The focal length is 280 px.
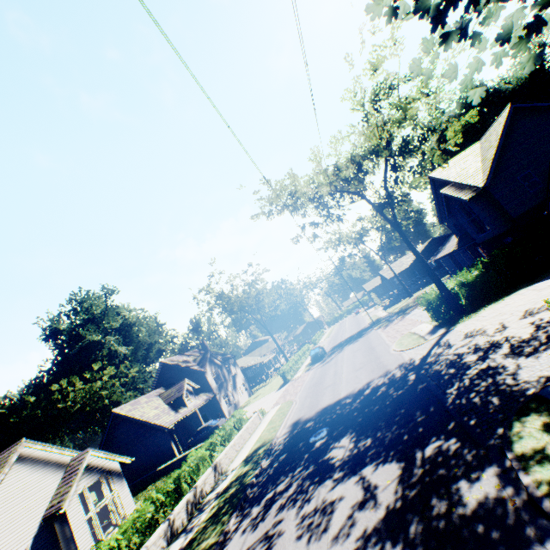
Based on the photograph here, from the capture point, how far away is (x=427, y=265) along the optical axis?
64.4 ft

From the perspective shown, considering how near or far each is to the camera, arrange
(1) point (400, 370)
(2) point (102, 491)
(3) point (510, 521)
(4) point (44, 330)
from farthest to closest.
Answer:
(4) point (44, 330)
(2) point (102, 491)
(1) point (400, 370)
(3) point (510, 521)

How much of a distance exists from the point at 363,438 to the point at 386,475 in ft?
9.04

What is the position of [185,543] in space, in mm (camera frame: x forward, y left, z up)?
(10625, 3470, -10376)

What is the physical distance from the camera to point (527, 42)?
297cm

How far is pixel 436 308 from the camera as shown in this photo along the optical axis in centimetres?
1948

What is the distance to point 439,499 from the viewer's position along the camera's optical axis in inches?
238

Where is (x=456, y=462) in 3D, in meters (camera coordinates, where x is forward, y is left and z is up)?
(6.74, -4.45, -4.60)

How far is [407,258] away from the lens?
55.8 m

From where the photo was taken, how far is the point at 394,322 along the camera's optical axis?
3128cm

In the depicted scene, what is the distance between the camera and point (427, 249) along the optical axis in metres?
52.2

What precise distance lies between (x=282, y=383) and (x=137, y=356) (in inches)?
1803

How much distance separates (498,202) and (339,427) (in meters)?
21.9

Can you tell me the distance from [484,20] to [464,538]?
8014 mm

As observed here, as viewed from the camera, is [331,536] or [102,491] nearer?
[331,536]

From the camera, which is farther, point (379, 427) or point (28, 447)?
point (28, 447)

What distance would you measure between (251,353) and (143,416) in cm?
4640

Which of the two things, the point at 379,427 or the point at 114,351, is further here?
the point at 114,351

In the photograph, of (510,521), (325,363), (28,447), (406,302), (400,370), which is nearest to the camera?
(510,521)

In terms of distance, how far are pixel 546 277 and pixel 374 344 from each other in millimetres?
13782

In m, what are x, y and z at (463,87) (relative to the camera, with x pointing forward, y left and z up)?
(4.50, -3.09, 3.07)

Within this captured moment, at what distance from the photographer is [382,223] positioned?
47.8 metres

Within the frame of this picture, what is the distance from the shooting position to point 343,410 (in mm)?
14586
